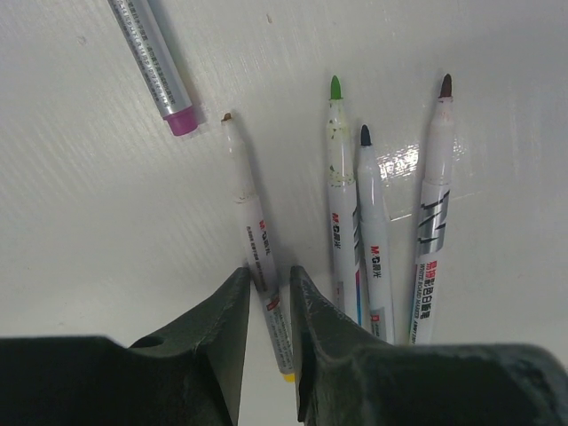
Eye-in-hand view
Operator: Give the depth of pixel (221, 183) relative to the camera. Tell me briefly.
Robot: Pixel (221, 183) is at a depth of 131 millimeters.
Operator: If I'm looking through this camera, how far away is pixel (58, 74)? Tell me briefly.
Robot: Relative to the camera, pixel (58, 74) sits at a depth of 113 millimeters.
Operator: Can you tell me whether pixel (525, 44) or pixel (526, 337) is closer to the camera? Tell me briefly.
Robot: Pixel (525, 44) and pixel (526, 337) differ in depth, and the closer of them is pixel (525, 44).
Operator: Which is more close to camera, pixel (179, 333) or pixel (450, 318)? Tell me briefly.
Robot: Of pixel (179, 333) and pixel (450, 318), the one in front from the camera's view is pixel (179, 333).
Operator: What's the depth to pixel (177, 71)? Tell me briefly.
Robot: Along the camera's viewing axis, pixel (177, 71) is 111 millimeters out.
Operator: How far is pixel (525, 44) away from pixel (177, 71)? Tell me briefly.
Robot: Pixel (177, 71) lies at a distance from pixel (525, 44) of about 110 millimeters.
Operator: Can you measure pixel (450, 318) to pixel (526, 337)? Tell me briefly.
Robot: Taking depth into account, pixel (450, 318) and pixel (526, 337) are 42 millimeters apart.
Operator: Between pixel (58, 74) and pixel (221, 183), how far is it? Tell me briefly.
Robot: Pixel (221, 183) and pixel (58, 74) are 64 millimeters apart.
